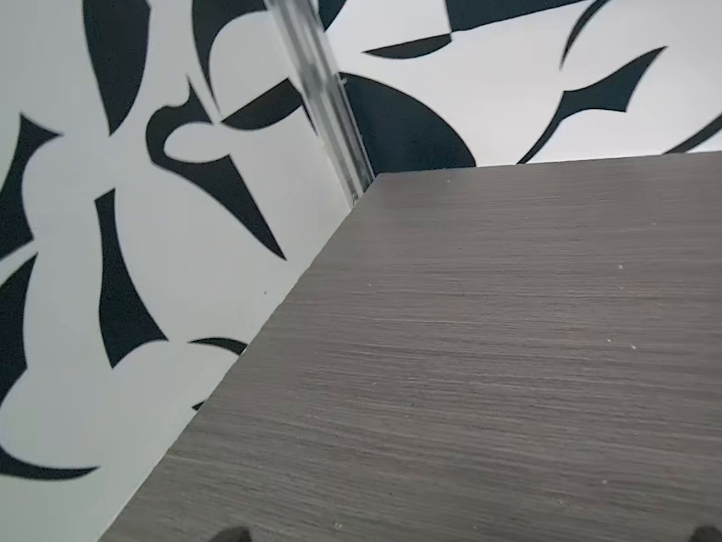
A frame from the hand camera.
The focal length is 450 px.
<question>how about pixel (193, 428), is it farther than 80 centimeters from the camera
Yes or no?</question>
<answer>No</answer>
